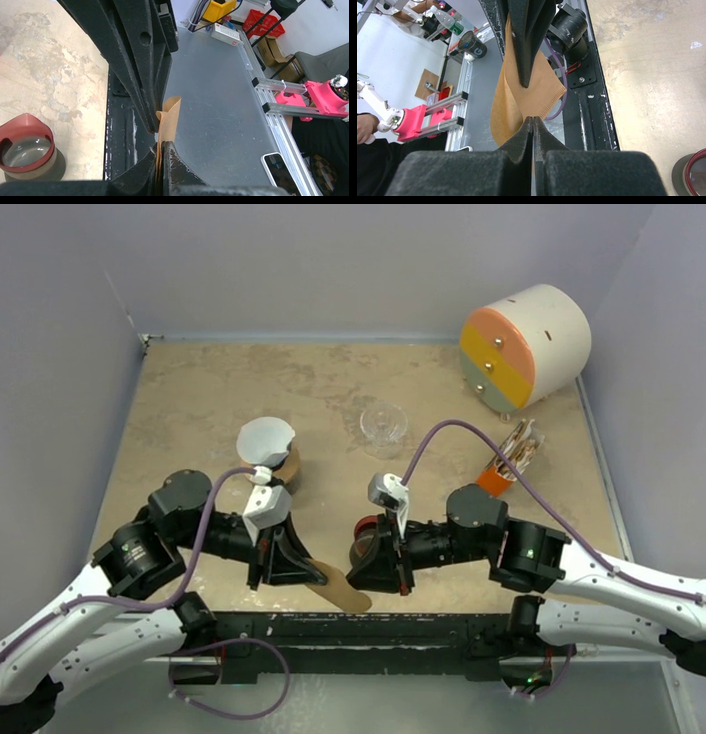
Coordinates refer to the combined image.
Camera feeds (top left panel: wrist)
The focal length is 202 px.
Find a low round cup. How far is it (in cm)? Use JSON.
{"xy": [25, 124], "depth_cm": 29.4}
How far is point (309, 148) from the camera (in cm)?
89.4
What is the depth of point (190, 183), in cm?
7.9
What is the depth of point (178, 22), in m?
0.77
